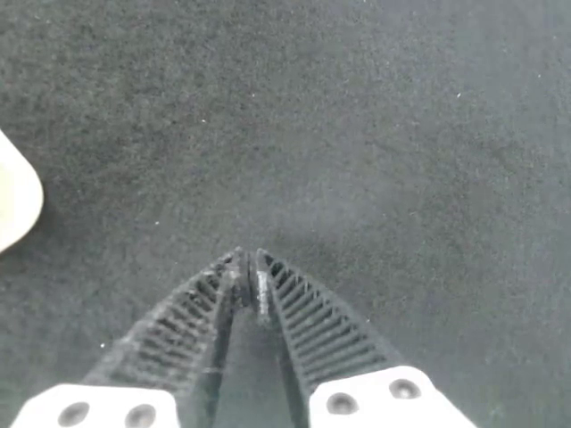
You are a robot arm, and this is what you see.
<question>Find the distance between the point at x=394, y=366 and the camera. Answer in a sentence.</question>
<answer>Seen from the camera, the point at x=394, y=366 lies at a depth of 3.2 in.</answer>
<question>How much deeper does the point at x=234, y=203 sit in the image than the point at x=152, y=344? Answer in a sentence.</question>
<answer>The distance from the camera to the point at x=234, y=203 exceeds that to the point at x=152, y=344 by 2.7 in.</answer>
<question>What distance is there between the point at x=313, y=92 and the point at x=150, y=19? Answer in a sentence.</question>
<answer>The point at x=313, y=92 and the point at x=150, y=19 are 2.8 in apart.</answer>
